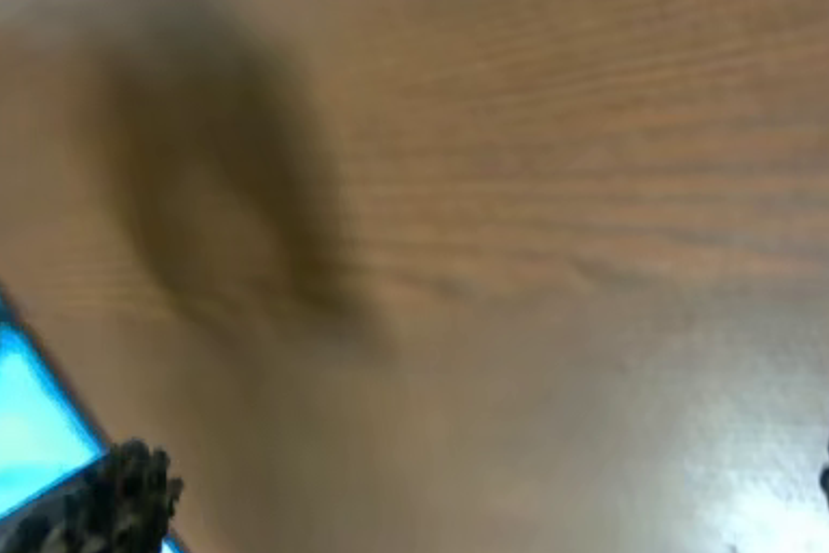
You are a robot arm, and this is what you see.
fingers to the phone @ (24, 435) how far
Tell me briefly.
Answer: 0.252 metres in a straight line.
